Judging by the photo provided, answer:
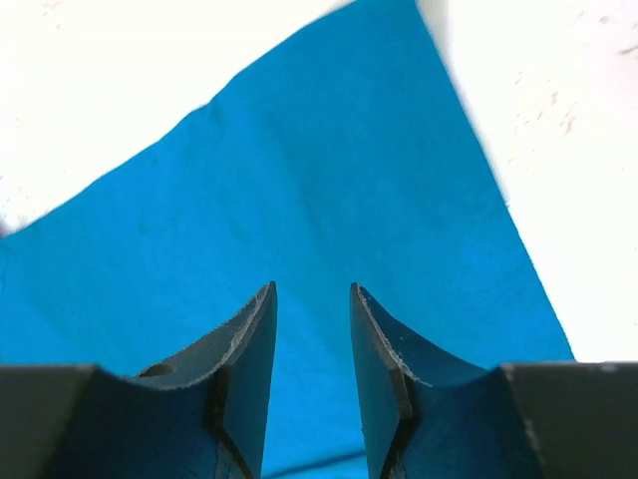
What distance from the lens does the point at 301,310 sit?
263 millimetres

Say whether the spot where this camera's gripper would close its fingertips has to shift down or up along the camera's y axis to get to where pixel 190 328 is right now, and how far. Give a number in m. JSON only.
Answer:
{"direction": "down", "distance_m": 0.048}

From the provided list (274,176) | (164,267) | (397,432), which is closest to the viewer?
(397,432)

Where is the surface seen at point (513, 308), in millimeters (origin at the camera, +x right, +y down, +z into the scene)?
(108, 37, 212)

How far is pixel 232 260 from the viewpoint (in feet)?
0.91

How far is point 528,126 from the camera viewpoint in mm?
196

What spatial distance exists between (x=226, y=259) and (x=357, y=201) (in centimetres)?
10.5

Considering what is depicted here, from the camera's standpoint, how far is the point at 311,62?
0.734 feet

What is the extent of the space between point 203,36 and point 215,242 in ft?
0.45

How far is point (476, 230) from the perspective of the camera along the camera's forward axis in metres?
0.21

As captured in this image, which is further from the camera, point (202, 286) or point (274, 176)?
point (202, 286)

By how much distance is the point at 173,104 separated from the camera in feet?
0.89

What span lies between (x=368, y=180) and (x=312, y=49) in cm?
8.1

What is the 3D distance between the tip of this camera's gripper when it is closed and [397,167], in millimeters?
107

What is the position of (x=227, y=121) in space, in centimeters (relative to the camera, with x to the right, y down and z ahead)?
(-5.8, -7.8, 25.4)

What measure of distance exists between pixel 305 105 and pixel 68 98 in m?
0.21

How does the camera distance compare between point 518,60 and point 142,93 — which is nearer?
point 518,60

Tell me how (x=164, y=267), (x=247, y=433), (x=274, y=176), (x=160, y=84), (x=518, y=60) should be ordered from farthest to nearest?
(x=164, y=267)
(x=160, y=84)
(x=274, y=176)
(x=518, y=60)
(x=247, y=433)

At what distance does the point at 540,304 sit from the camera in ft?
0.68

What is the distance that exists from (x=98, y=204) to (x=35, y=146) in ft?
0.27

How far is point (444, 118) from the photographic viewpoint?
208 millimetres

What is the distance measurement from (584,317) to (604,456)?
0.697 feet

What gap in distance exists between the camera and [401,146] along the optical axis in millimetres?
219

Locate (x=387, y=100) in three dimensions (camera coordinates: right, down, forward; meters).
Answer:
(0.039, -0.078, 0.216)

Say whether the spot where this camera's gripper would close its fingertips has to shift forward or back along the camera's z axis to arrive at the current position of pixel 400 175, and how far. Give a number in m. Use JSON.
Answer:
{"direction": "forward", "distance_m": 0.074}

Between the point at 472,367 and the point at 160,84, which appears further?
the point at 160,84

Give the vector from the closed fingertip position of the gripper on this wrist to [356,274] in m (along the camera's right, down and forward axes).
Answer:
(0.026, 0.001, 0.094)
